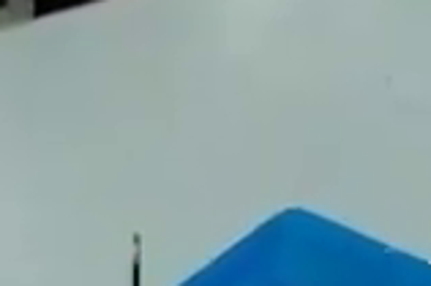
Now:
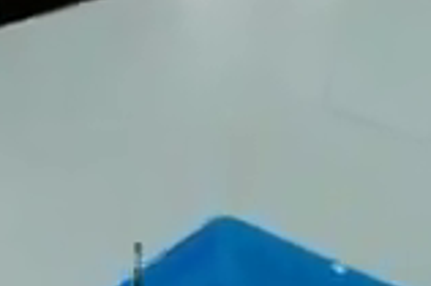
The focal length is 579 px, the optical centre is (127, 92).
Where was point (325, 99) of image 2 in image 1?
[384, 88]
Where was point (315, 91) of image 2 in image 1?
[372, 79]
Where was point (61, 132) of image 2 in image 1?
[104, 122]
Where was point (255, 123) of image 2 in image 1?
[312, 113]
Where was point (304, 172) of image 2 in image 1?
[367, 164]
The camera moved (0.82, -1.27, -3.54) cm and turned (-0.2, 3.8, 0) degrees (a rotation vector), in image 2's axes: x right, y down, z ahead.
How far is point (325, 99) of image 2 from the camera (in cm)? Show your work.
Match in image 1: (384, 88)
Lens distortion: too large to triangulate
Depth by eye ≈ 53.9 cm
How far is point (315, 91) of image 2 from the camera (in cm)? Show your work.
Match in image 1: (372, 79)
Lens distortion: too large to triangulate
Depth by eye ≈ 56.0 cm
